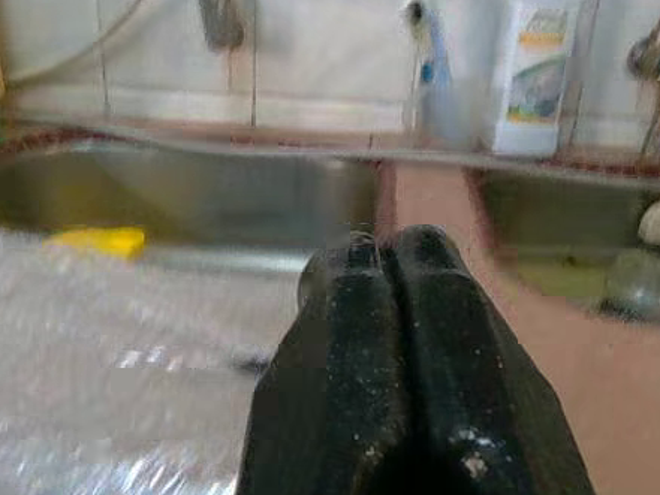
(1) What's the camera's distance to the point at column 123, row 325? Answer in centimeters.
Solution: 28.9 cm.
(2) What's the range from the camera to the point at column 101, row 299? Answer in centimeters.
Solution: 30.7 cm.
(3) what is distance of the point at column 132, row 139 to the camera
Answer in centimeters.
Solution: 68.0 cm.
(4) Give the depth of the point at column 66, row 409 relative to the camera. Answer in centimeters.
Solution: 23.8 cm.
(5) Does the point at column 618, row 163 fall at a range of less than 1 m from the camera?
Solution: Yes.
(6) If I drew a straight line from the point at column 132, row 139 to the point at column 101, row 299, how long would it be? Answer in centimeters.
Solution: 41.7 cm.
